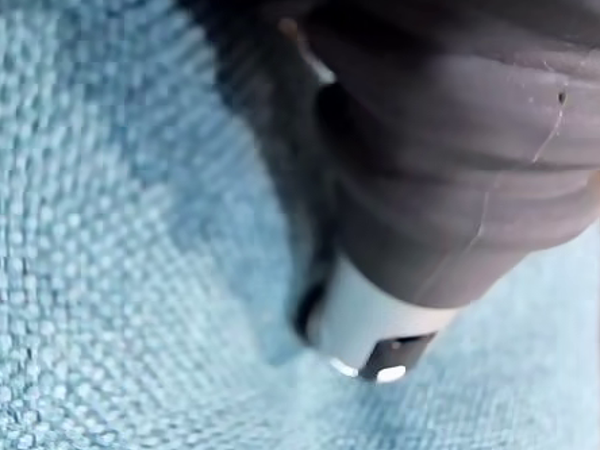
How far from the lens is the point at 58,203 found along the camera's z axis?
8.1 centimetres

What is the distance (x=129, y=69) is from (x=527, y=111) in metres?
0.077

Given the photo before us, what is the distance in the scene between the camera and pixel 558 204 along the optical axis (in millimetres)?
87

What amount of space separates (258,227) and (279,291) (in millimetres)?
18

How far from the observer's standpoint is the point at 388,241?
0.095 m

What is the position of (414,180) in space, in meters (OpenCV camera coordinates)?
(0.023, -0.009, 0.086)

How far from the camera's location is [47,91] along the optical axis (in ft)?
0.257

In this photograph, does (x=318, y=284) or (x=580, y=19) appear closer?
(x=580, y=19)

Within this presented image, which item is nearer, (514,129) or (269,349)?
(514,129)

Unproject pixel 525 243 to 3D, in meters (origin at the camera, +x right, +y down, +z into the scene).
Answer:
(0.048, 0.004, 0.090)

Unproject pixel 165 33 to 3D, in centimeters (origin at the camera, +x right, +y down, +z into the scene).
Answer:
(-2.8, -4.1, 9.0)

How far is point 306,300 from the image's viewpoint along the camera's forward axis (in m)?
0.116

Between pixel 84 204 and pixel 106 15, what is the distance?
37 mm

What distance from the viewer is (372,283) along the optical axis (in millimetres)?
102

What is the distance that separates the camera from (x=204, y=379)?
10.0cm

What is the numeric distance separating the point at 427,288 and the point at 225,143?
0.058 meters

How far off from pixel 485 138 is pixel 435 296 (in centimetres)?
4.0

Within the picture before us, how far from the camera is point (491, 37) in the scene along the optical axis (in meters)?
0.071

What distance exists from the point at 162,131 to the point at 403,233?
2.22 inches

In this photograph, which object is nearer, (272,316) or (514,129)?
(514,129)

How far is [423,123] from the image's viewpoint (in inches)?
3.01
